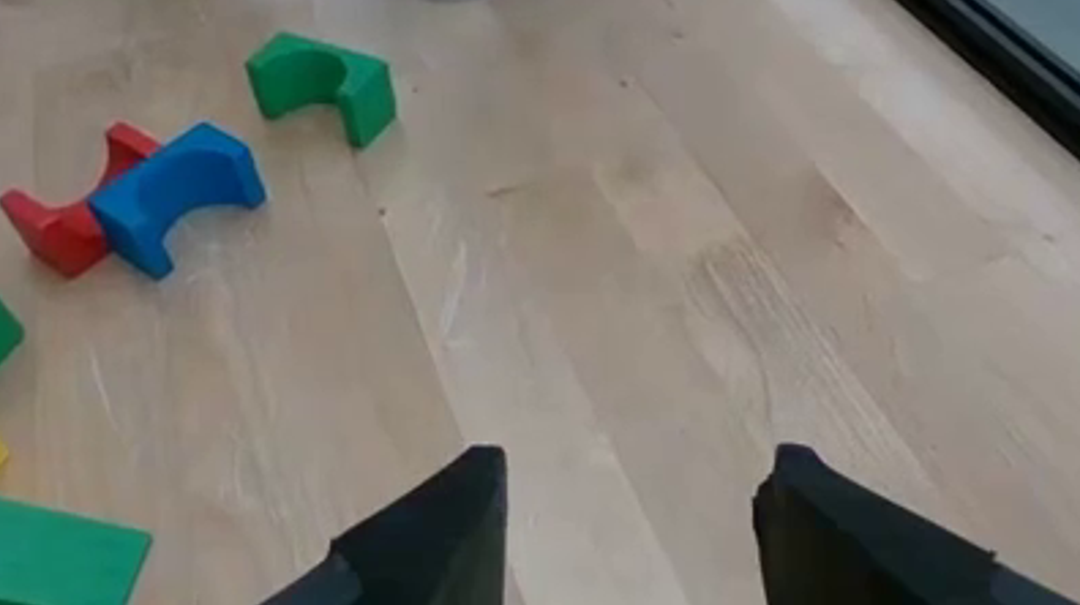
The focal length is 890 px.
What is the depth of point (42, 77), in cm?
44.7
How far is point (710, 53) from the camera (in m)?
0.449
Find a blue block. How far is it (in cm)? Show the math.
Pixel: (200, 173)
Endpoints: (111, 248), (244, 147)
Size in the image = √((244 − 111)² + (248 − 147)²) = 167 px
Real size ≈ 6.6 cm
Distance = focal length × real size ÷ size in the image = 890 × 6.6 ÷ 167 = 35.2 cm
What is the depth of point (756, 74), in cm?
43.6
